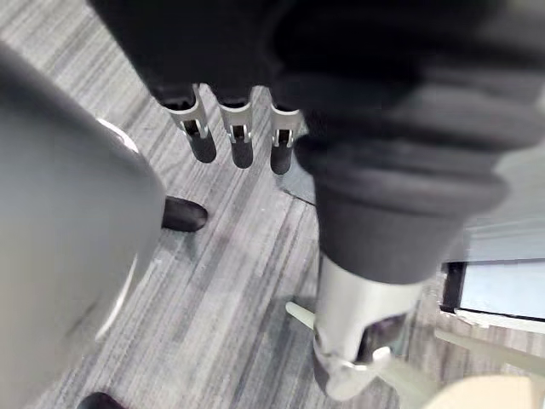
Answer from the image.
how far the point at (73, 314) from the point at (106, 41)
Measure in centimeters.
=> Roughly 72.7 centimeters.
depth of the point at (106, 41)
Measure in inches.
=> Roughly 23.8 inches.
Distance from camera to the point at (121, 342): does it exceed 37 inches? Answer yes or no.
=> No.
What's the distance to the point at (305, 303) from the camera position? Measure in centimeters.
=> Roughly 58.4 centimeters.
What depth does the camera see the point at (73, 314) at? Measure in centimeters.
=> Roughly 12.2 centimeters.
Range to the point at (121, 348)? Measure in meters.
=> Roughly 0.496 meters.
